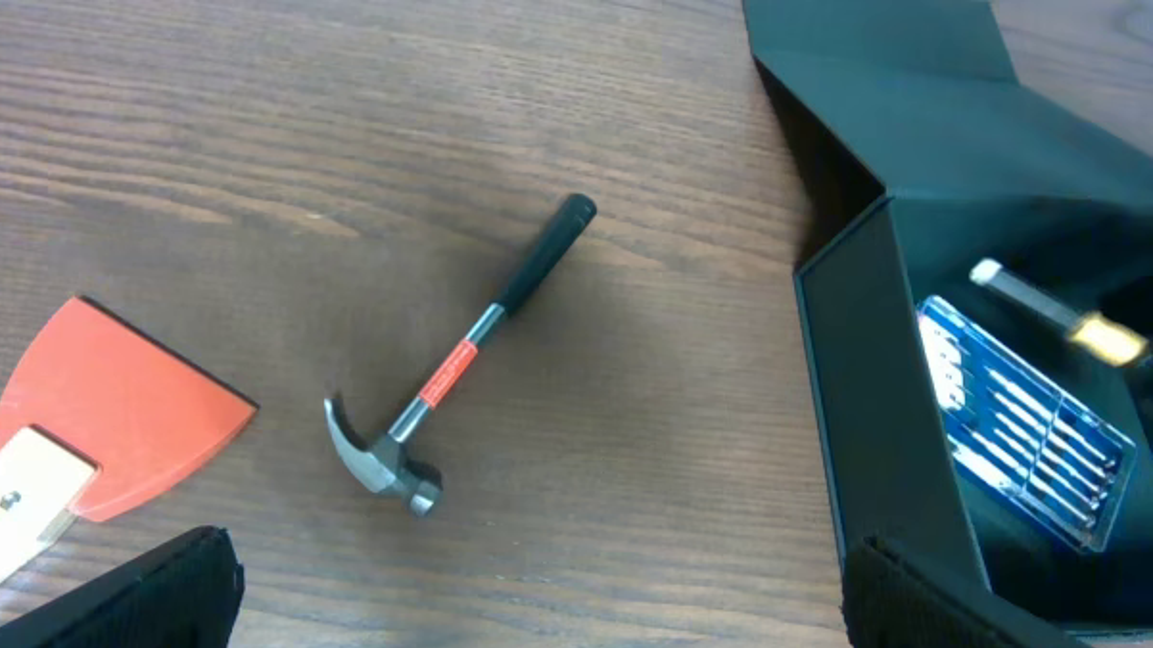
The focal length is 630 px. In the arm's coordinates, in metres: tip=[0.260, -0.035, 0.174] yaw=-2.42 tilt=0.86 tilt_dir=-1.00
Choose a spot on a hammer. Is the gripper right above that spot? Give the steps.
Hammer: pixel (467, 351)
Where the gripper would land: (468, 588)
Gap right in the image ≈ -0.006 m
Gap up in the image ≈ 0.102 m
Image right, in the arm's axes = (cos(yaw), sin(yaw)) = (cos(-2.42), sin(-2.42)) = (-0.751, -0.661)
Image up, in the arm's axes = (-sin(yaw), cos(yaw)) = (0.661, -0.751)
Move = gap right × image right + gap up × image up = -0.006 × (-0.751, -0.661) + 0.102 × (0.661, -0.751) = (0.072, -0.073) m
New position = tip + move = (0.260, -0.035) + (0.072, -0.073) = (0.332, -0.108) m
Length of the move = √(0.072² + (-0.073)²) = 0.103 m
Lined up (within 0.02 m)? 0.103 ≥ 0.02, so no
